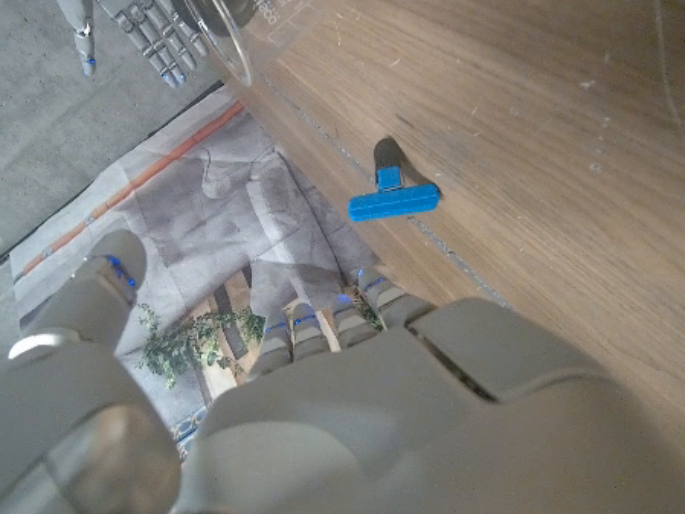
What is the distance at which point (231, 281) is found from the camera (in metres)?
0.745

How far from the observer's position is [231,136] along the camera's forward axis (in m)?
0.885

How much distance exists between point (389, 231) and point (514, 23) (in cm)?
35.0

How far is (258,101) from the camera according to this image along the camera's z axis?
2.353 feet

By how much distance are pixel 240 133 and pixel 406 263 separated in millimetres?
589

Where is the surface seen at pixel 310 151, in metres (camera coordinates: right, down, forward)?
(-0.061, -0.172, 0.611)

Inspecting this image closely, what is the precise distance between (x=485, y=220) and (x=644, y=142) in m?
0.129

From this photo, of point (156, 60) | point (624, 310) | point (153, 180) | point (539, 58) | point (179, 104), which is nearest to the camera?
point (539, 58)

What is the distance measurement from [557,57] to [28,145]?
46.69 inches

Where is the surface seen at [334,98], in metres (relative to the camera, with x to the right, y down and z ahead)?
(-0.011, -0.156, 0.373)

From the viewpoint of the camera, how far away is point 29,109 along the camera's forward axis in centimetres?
80.1

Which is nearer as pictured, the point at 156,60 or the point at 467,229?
the point at 467,229

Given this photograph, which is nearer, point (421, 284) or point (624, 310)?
point (624, 310)

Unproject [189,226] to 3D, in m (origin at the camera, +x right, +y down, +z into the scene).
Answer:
(-0.384, -0.070, 0.815)

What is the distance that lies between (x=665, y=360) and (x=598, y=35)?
17.1cm

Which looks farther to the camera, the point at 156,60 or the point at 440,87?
the point at 156,60

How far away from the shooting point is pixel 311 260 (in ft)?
2.384

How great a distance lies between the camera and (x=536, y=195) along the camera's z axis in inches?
8.47

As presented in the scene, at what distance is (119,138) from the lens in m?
0.962

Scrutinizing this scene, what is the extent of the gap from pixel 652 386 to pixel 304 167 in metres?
0.617

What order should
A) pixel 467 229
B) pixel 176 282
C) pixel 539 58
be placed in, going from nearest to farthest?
pixel 539 58 → pixel 467 229 → pixel 176 282

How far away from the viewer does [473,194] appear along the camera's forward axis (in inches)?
10.54

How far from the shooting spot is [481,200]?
0.264 m
